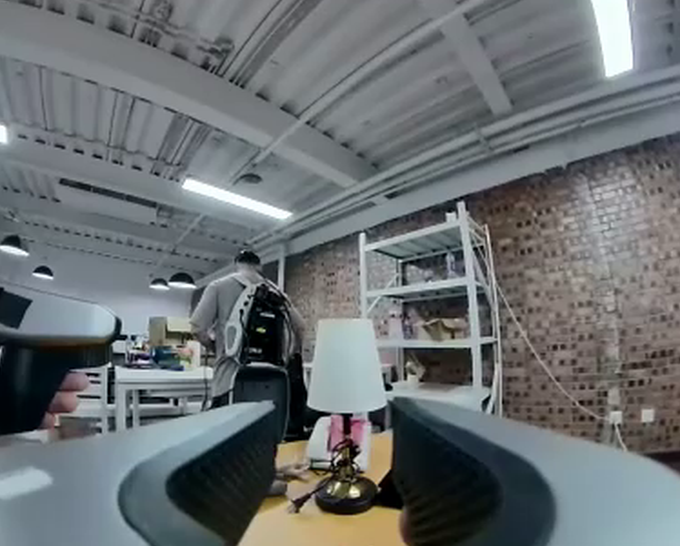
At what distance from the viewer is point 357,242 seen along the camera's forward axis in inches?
132.72

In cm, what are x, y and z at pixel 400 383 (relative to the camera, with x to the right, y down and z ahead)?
(56.2, 101.4, 239.1)

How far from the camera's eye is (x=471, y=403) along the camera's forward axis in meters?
1.612

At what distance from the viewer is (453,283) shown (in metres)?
1.816

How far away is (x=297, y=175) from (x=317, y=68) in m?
1.489

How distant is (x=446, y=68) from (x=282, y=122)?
1392mm

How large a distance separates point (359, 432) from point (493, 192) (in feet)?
7.710

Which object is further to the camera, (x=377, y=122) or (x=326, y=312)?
(x=326, y=312)

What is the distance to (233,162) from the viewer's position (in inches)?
113.70

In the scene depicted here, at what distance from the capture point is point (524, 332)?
1.906 meters

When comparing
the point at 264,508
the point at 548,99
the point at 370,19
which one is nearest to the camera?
the point at 264,508

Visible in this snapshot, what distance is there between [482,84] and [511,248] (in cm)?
129.8

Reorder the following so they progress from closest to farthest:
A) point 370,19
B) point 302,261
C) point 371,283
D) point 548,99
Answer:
point 370,19
point 548,99
point 371,283
point 302,261

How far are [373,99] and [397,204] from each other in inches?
48.49

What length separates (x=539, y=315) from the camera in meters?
1.846

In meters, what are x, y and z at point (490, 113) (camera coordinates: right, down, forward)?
(1.331, -1.401, 2.036)

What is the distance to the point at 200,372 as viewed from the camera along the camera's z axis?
1929 mm

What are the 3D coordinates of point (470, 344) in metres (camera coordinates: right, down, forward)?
(0.851, 0.472, 1.667)

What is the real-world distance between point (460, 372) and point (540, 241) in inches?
50.72

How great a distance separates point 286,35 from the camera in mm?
1449

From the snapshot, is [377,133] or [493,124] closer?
[493,124]

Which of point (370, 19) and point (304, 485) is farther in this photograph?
point (370, 19)

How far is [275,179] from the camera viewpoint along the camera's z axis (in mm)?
3215
